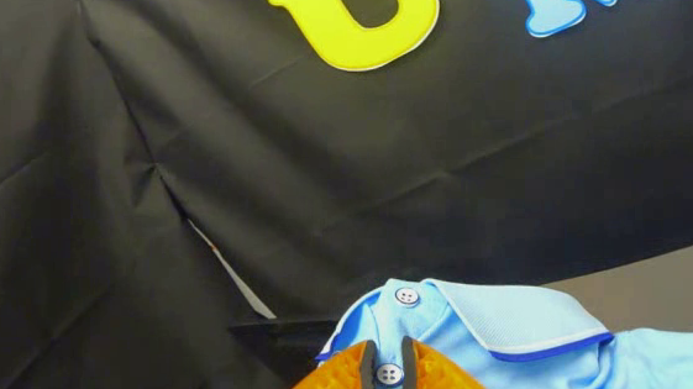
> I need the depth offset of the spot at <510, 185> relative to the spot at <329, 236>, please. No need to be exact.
-0.15 m
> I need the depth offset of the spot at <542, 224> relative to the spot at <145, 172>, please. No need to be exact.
-0.13 m
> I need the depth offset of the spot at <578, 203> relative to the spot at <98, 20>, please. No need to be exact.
-0.14 m
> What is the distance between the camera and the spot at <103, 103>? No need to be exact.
0.86 m
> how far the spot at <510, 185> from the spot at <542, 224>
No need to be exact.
0.12 m
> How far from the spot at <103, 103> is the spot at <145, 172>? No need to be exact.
0.24 m
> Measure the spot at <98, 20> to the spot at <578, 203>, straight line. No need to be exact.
1.28 m
